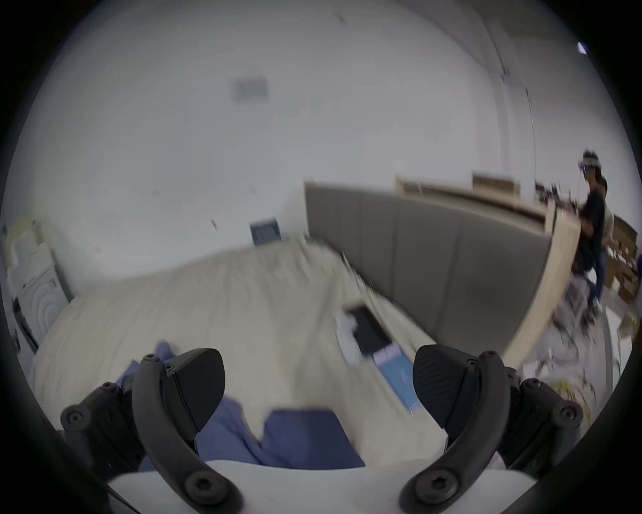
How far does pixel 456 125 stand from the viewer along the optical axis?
147.9 cm

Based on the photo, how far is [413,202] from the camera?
367 millimetres

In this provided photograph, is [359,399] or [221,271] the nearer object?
[359,399]

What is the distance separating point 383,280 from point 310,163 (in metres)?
0.938

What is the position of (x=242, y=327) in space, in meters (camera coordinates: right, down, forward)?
(-0.227, 0.200, 0.494)

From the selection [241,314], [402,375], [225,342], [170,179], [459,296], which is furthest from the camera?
[170,179]

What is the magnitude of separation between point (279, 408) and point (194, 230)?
1.086m

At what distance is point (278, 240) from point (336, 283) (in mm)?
622

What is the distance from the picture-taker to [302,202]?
1.206 metres

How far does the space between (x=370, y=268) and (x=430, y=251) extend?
238 millimetres

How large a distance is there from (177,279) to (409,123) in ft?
6.669

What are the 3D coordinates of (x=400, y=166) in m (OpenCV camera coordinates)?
(0.663, -0.765, 1.394)

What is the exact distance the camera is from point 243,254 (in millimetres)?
991

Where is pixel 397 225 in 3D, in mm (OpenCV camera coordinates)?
(179, -76, 423)

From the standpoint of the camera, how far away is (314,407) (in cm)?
29.2

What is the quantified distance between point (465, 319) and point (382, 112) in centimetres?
153.2

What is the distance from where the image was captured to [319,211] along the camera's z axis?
0.907m

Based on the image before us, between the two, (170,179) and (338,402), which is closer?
(338,402)

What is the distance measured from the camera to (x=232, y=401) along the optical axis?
29.5 centimetres

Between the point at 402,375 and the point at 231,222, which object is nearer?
the point at 402,375

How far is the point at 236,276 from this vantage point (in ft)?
2.505

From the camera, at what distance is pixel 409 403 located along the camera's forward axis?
0.265 metres

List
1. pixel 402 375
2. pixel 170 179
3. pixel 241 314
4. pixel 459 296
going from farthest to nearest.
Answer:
pixel 170 179 > pixel 241 314 > pixel 402 375 > pixel 459 296
